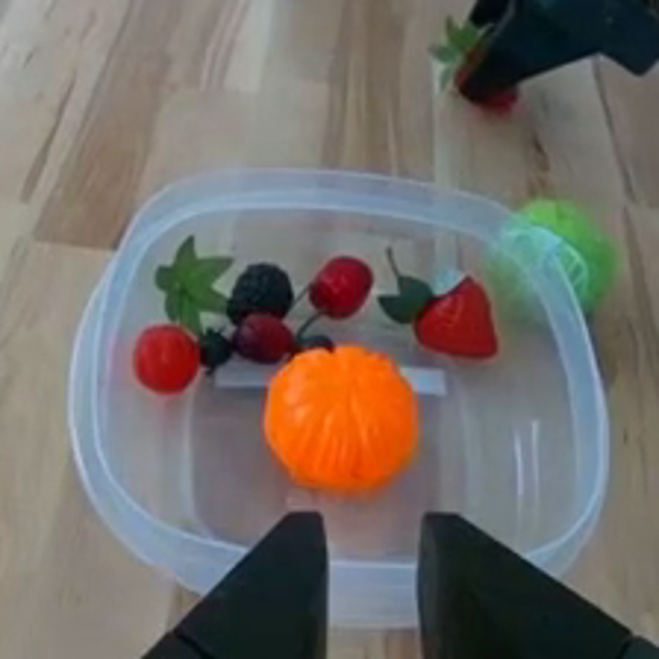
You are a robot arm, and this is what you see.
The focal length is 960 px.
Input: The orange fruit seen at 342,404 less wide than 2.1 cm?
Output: no
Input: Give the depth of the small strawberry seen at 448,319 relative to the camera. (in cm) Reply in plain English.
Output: The small strawberry seen at 448,319 has a depth from the camera of 35.6 cm.
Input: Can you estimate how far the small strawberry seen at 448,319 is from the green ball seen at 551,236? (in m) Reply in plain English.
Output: distance from the green ball seen at 551,236 to the small strawberry seen at 448,319 is roughly 0.057 m
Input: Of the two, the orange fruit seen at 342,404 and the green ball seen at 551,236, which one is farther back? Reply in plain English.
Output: Depth comparison of the orange fruit seen at 342,404 and the green ball seen at 551,236: the farther is the green ball.
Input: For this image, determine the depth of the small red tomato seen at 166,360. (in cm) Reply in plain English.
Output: The small red tomato seen at 166,360 sits 34.3 cm from the camera.
